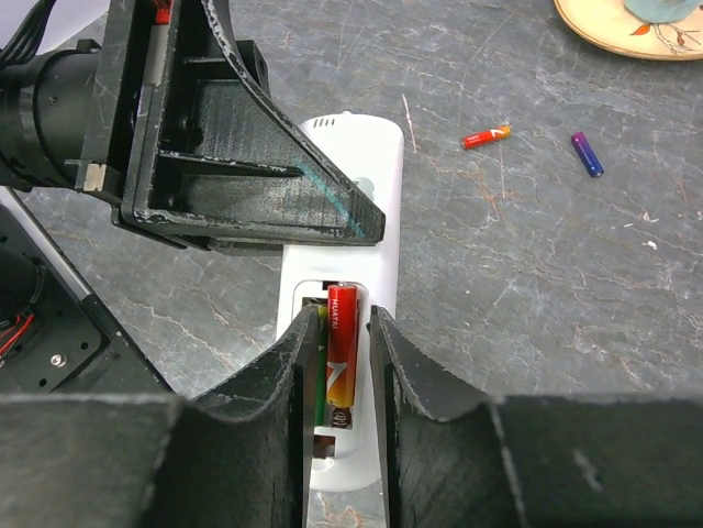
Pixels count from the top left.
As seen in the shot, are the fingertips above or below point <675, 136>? below
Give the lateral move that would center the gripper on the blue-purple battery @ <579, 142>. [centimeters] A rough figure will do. 21 centimeters to the right
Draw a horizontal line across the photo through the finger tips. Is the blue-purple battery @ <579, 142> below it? no
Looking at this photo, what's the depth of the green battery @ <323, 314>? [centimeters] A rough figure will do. 15 centimeters
